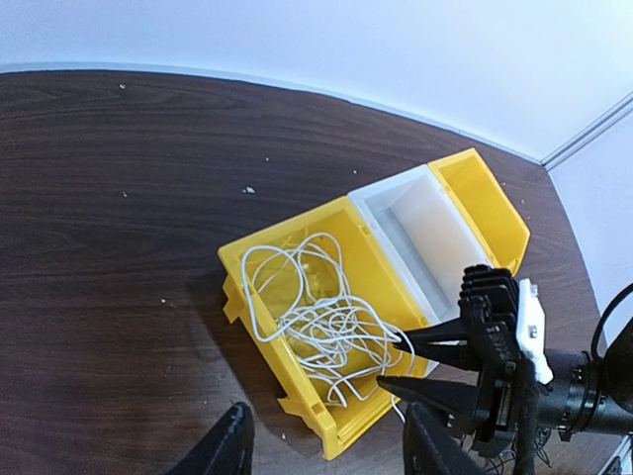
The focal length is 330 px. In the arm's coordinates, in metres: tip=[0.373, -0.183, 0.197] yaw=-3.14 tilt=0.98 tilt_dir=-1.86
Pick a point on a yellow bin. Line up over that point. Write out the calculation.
Yellow bin: at (372, 223)
Where the gripper would land: (238, 411)
Offset right in the picture ≈ 0.083 m
Offset up in the picture ≈ 0.153 m
Picture right, in the arm's axes = (cos(yaw), sin(yaw)) = (cos(-3.14), sin(-3.14)) = (-1.000, -0.002)
Picture up, in the arm's axes = (-sin(yaw), cos(yaw)) = (0.002, -1.000)
Move = offset right · picture right + offset up · picture up = 0.083 · (-1.000, -0.002) + 0.153 · (0.002, -1.000) = (-0.083, -0.153) m
Goal = tip + move = (0.373, -0.183) + (-0.083, -0.153) = (0.290, -0.336) m
Distance to move = √((-0.083)² + (-0.153)²) = 0.174 m
Lined up to begin with (within 0.02 m)? 0.174 ≥ 0.02, so no
